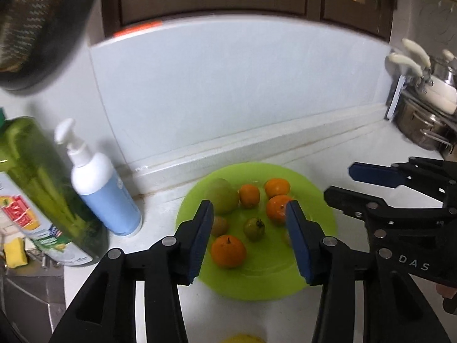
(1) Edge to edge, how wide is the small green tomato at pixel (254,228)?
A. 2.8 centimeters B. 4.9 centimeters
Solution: A
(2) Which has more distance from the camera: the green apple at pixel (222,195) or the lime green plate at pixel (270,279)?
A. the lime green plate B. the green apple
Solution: B
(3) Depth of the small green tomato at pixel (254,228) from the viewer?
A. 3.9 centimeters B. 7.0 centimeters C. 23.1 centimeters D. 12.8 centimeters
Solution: C
